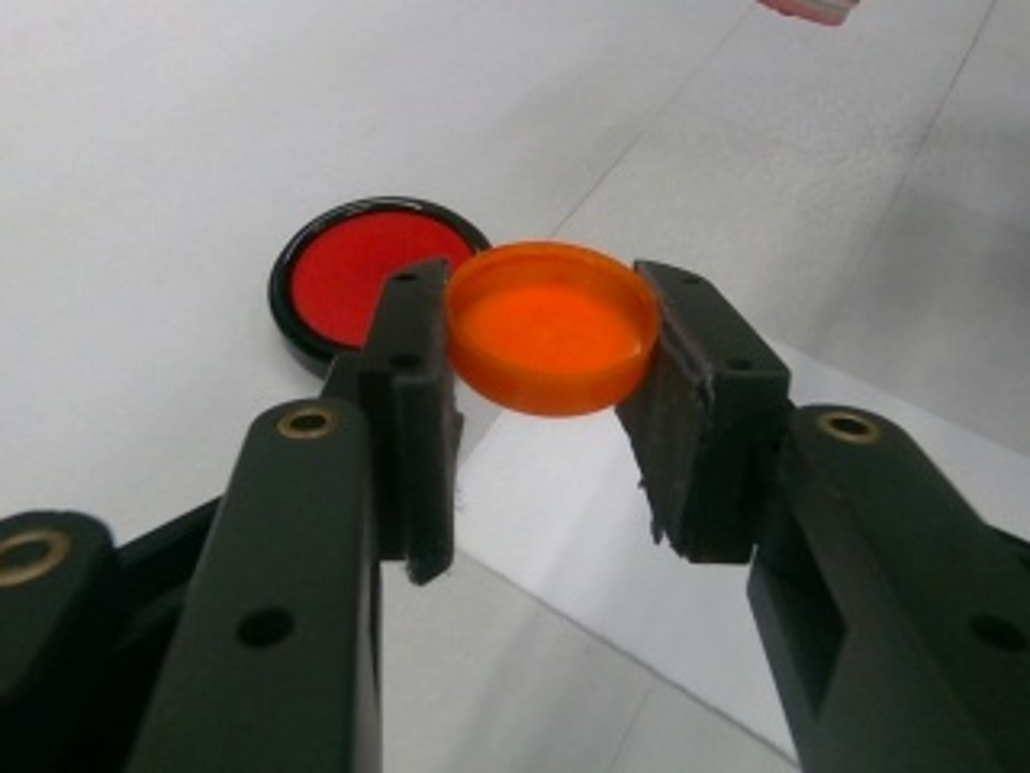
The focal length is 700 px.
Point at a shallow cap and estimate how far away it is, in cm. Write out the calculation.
Position in the image: (552, 326)
Opposite edges: (449, 330), (658, 330)
Apparent size = 658 − 449 = 209 px
True size ≈ 2.5 cm
Distance = focal length × true size ÷ apparent size = 700 × 2.5 ÷ 209 = 8.4 cm
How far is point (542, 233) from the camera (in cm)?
23.9
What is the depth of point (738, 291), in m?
0.225
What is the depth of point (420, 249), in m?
0.217
